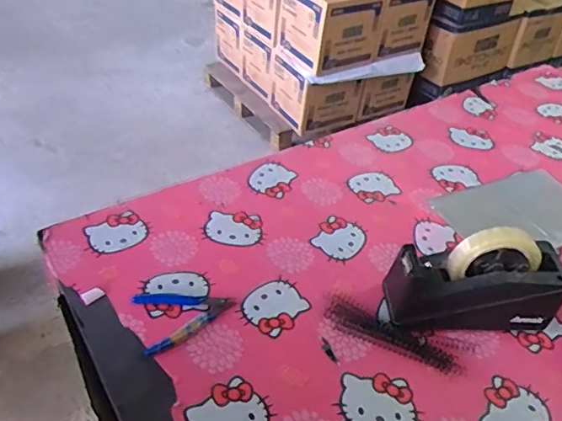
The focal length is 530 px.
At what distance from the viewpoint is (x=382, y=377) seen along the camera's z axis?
61.1cm

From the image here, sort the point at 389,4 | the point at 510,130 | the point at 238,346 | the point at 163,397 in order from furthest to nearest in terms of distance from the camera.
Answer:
the point at 389,4 → the point at 510,130 → the point at 238,346 → the point at 163,397

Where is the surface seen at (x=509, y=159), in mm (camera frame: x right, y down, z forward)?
(434, -97, 987)

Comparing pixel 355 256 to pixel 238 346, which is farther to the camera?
pixel 355 256

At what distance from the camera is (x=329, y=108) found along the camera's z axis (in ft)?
8.028

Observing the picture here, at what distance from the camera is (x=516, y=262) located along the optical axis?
2.071ft

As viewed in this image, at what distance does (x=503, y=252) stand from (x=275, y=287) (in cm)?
29.1

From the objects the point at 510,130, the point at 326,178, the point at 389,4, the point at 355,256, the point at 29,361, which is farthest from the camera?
the point at 389,4

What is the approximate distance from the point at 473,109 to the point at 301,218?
0.545m

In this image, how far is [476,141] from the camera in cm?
102.9

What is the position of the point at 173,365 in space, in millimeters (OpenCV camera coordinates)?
(-123, 178, 604)

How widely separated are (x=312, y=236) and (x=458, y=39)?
7.293 feet

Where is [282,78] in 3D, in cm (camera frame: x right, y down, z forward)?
(0.9, -62.9, 250.6)

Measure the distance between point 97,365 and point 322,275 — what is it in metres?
0.306

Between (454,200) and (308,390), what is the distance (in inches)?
17.48

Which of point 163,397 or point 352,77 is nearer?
point 163,397

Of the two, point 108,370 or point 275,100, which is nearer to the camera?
point 108,370

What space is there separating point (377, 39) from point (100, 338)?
78.84 inches

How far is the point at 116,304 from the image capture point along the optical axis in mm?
660

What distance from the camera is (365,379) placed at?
1.999 ft

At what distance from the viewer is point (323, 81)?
90.77 inches

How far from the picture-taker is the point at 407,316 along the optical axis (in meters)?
0.655

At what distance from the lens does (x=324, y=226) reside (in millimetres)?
800
